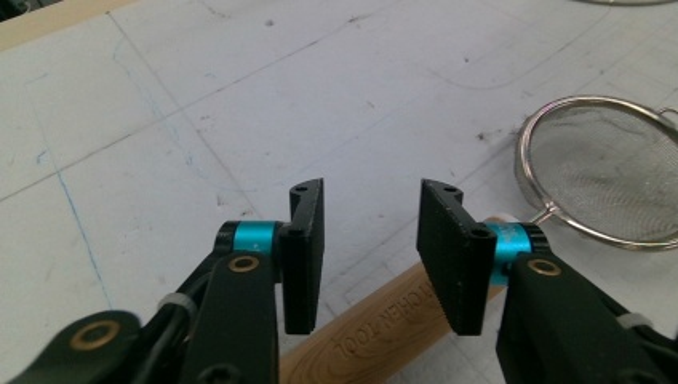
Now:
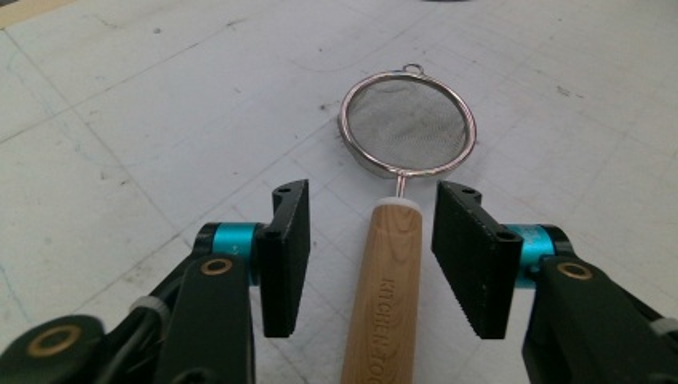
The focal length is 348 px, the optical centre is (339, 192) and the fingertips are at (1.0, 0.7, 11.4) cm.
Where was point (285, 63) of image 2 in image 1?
[425, 74]
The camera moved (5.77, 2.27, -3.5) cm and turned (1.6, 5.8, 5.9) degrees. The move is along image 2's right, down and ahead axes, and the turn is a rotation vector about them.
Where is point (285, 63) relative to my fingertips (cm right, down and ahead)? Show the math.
Same point in image 1: (425, 74)
Lens distortion: small
Corrected for the turn = (425, 74) rotated by (-1.6, -5.8, -5.9) degrees = (376, 81)
Parallax in x = 376 − 285 = 91 px
Pixels from centre = 376 − 339 = 37 px
Depth = (focal length × move right − pixels from centre × move ahead) / parallax = (348 × 5.77 − 37 × (-3.5)) / 91 = (2007.96 − (-129.5)) / 91 = 2137.46 / 91 = 23.5 cm
Right of the camera = (x − centre x) × depth / focal length = (285 − 339) × 23.5 / 348 = -3.6 cm
Down from the camera = (y − centre y) × depth / focal length = (63 − 192) × 23.5 / 348 = -8.7 cm
Offset = (right, down, depth) − fingertips = (-3.6, -8.7, 23.5) − (1.0, 0.7, 11.4) = (-4.6, -9.4, 12.1) cm
Between the fingers? no
